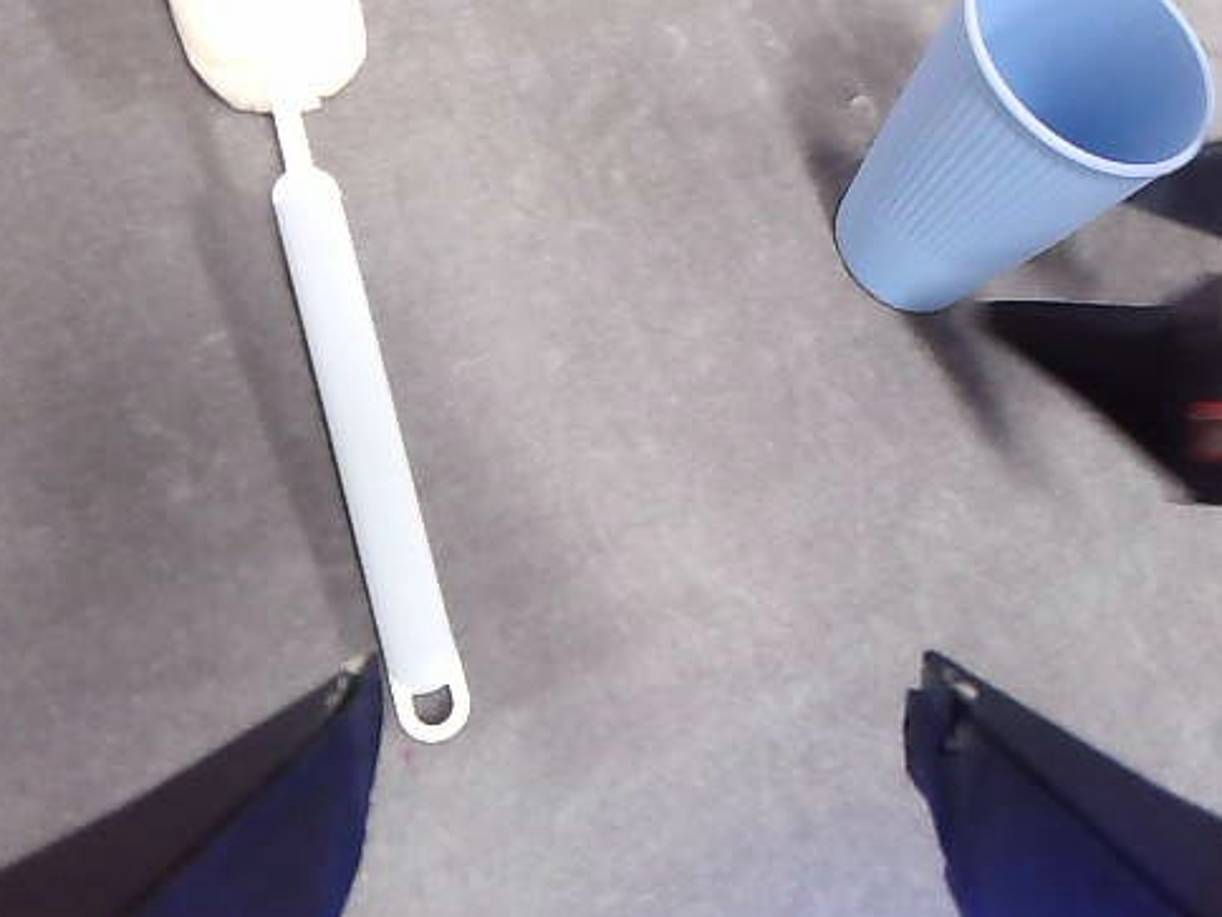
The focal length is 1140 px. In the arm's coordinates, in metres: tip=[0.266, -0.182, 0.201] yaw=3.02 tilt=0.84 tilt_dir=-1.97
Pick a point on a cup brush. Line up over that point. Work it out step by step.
Cup brush: pixel (349, 397)
Where the gripper would land: (442, 870)
Gap right in the picture: about -0.038 m
Gap up in the picture: about 0.122 m
Picture right, in the arm's axes = (cos(yaw), sin(yaw)) = (cos(3.02), sin(3.02)) = (-0.993, 0.121)
Picture up, in the arm's axes = (-sin(yaw), cos(yaw)) = (-0.121, -0.993)
Move = gap right * picture right + gap up * picture up = -0.038 * (-0.993, 0.121) + 0.122 * (-0.121, -0.993) = (0.023, -0.126) m
Goal = tip + move = (0.266, -0.182) + (0.023, -0.126) = (0.289, -0.308) m
Length of the move = sqrt(0.023^2 + (-0.126)^2) = 0.128 m
Lined up before moving (within 0.02 m)? 0.128 >= 0.02, so no
